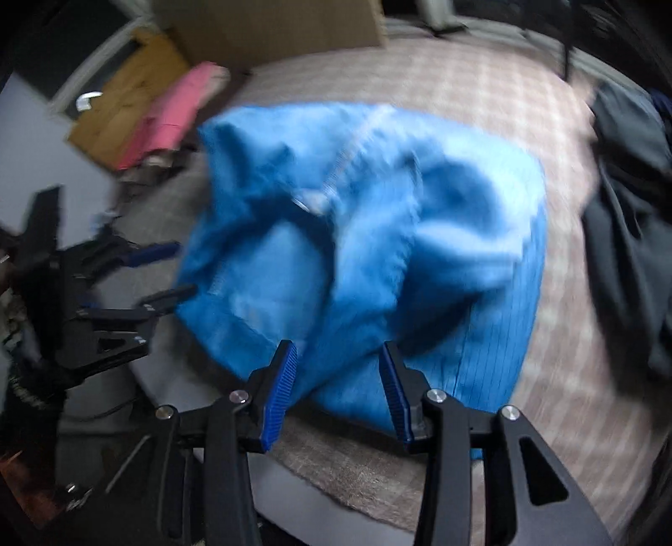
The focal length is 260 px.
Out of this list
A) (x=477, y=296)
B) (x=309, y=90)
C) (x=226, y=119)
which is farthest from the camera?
(x=309, y=90)

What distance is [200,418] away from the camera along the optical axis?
65 mm

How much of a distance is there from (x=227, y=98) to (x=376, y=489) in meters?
0.631

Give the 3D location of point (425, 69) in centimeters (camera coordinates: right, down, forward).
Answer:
(11.5, -26.8, 23.1)

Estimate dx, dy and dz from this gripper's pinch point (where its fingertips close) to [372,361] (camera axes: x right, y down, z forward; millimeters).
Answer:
(21, 11, 16)

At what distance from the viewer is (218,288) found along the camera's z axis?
0.212m

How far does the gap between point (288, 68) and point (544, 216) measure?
0.477 m

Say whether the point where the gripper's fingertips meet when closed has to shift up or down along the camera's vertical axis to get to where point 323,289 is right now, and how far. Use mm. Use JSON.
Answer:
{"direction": "up", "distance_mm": 31}

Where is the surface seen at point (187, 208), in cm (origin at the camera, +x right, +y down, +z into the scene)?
(-20.4, -10.0, 30.7)

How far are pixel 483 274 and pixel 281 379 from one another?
108mm

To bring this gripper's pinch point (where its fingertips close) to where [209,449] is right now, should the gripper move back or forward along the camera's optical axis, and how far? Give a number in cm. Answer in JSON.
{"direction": "back", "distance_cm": 7.9}

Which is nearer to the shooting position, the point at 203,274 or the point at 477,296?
the point at 477,296

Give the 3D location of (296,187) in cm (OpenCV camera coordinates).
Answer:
(-3.0, -7.1, 18.7)

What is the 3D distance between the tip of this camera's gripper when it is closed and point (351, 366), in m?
0.026

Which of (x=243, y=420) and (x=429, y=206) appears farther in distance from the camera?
(x=429, y=206)

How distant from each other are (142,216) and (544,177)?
1.908ft

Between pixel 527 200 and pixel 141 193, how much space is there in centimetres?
64.1

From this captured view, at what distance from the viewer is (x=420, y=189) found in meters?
0.149

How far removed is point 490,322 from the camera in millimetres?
124

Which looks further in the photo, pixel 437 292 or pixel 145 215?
pixel 145 215

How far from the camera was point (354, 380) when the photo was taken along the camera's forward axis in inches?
5.70

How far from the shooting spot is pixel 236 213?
0.207m

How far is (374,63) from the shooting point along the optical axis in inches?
10.60

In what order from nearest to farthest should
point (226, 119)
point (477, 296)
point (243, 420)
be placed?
point (243, 420)
point (477, 296)
point (226, 119)

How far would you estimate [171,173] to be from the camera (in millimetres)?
381

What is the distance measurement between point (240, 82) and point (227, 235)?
44.7cm

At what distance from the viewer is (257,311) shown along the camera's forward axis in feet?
0.606
